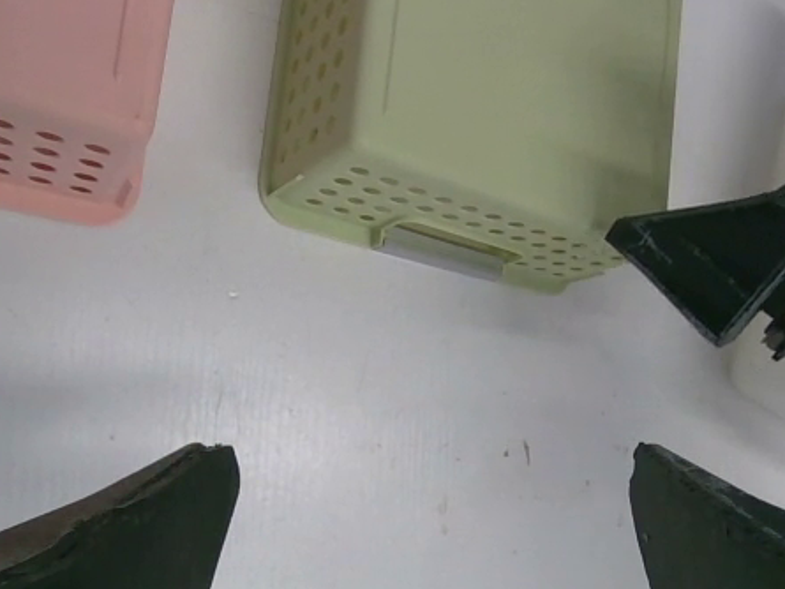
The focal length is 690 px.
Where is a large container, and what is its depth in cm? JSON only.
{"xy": [473, 97], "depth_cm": 30.3}
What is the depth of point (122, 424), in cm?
30.0
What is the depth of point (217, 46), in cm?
32.5
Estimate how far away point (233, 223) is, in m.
0.328
